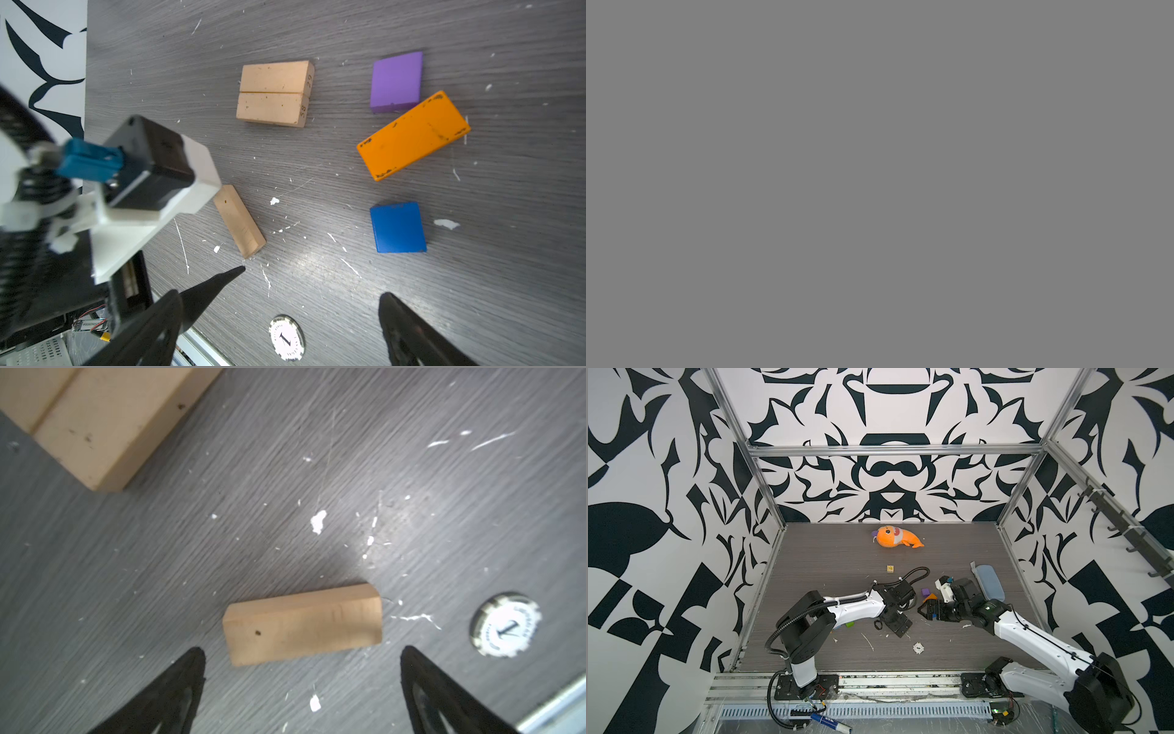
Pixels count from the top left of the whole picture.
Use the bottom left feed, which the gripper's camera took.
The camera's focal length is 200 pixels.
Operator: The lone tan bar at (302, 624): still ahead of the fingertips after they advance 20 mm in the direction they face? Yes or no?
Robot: no
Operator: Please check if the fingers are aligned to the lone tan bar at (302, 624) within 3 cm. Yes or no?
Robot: yes
